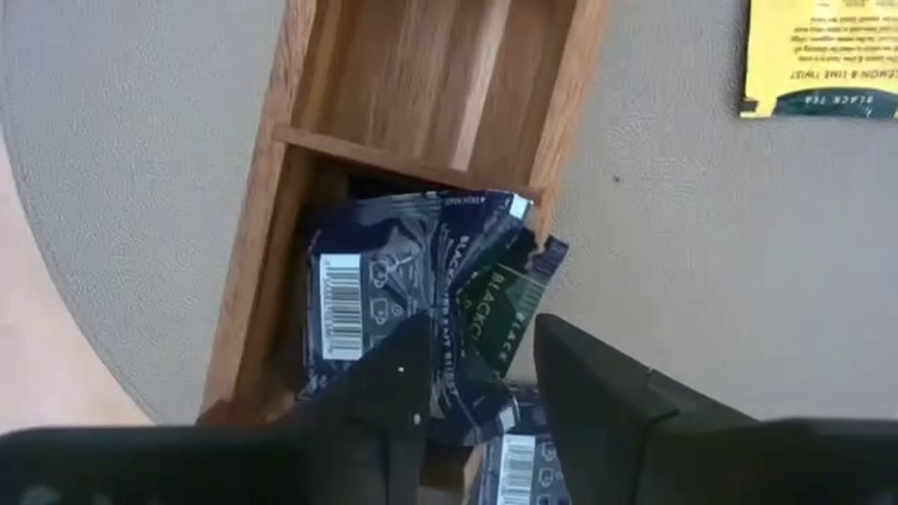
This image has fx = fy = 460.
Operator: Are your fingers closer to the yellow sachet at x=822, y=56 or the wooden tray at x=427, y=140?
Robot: The wooden tray — that one's closer.
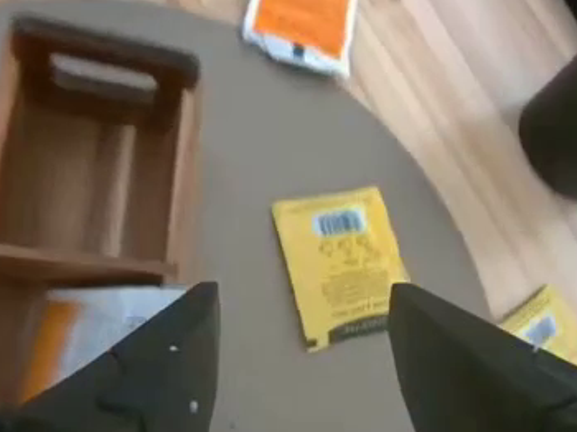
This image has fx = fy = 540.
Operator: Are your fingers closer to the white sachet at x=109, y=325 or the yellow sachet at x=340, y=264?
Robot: The white sachet — that one's closer.
